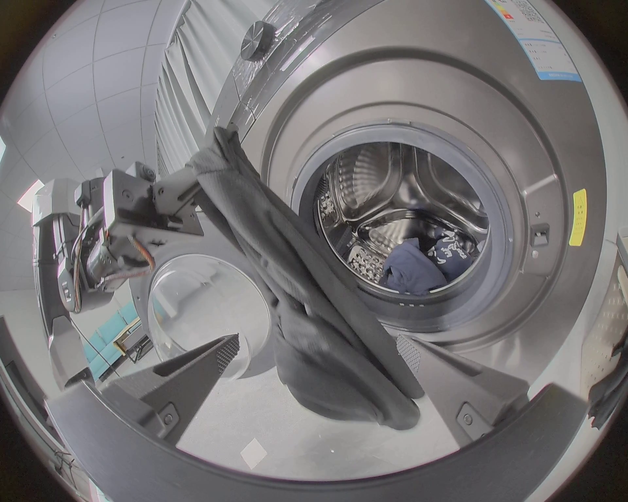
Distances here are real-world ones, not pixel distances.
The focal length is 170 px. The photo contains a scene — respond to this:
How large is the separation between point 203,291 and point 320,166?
34.3 centimetres

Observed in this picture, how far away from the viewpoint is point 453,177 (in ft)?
1.06

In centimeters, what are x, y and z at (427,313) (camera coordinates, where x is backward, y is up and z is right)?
(-24.8, -10.9, 19.2)

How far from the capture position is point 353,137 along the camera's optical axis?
0.529 ft

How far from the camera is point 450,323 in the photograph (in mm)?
203

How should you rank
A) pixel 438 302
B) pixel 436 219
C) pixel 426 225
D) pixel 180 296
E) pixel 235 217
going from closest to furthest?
pixel 235 217, pixel 438 302, pixel 180 296, pixel 436 219, pixel 426 225

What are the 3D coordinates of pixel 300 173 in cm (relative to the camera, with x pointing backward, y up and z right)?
(-23.3, 11.1, -2.0)

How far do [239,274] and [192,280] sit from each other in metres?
0.11

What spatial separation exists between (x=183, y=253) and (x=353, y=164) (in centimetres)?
49.6

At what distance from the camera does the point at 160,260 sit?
291 millimetres

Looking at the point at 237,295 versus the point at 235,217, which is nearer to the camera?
the point at 235,217

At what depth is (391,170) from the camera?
40.4cm

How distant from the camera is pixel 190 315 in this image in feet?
1.10

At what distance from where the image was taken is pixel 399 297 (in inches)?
12.88

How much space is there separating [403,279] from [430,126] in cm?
28.8

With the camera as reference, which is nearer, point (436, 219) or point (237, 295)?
point (237, 295)

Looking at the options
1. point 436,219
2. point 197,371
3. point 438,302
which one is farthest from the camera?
point 436,219

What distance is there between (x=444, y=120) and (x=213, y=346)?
24.0cm

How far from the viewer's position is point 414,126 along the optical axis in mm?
122

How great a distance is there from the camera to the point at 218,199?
0.353ft

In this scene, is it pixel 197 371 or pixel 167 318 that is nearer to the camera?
pixel 197 371

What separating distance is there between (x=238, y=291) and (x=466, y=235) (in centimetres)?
59.5

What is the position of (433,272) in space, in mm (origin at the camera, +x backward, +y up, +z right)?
(-292, -45, 234)
